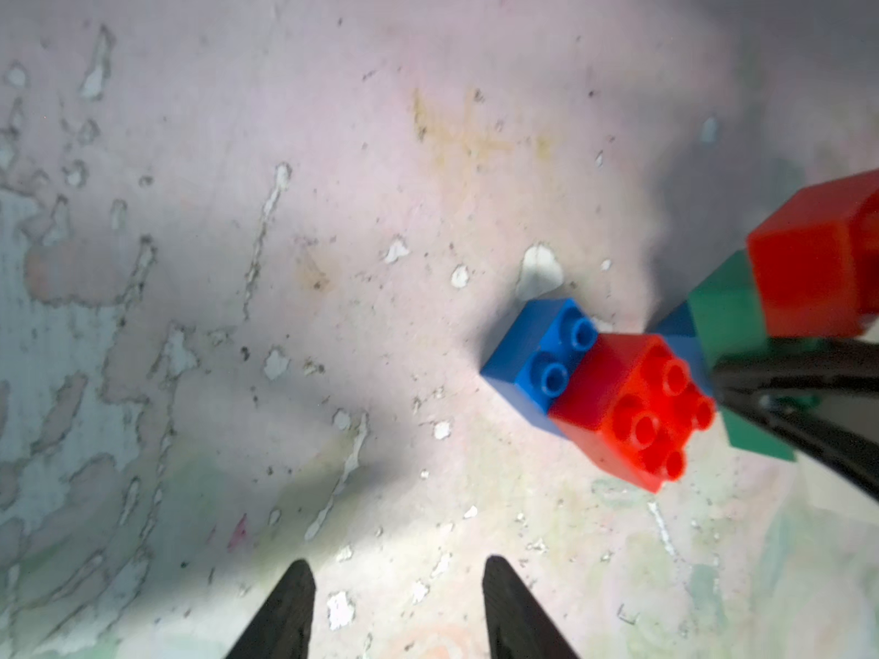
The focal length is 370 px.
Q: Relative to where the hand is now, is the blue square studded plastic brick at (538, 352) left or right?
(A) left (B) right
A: (B) right
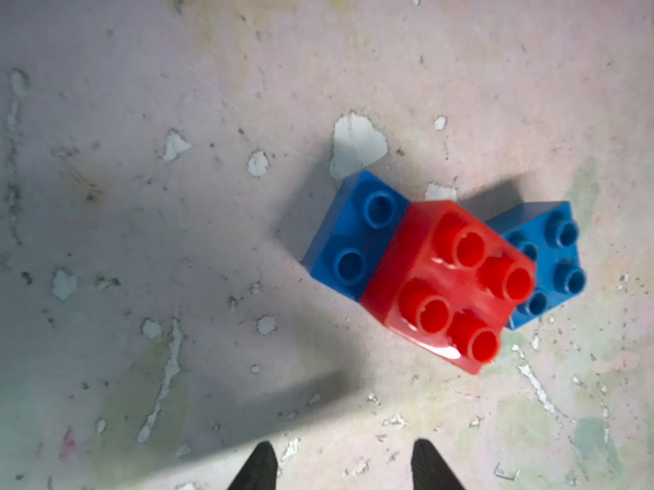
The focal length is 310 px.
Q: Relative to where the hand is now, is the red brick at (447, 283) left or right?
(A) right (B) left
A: (A) right
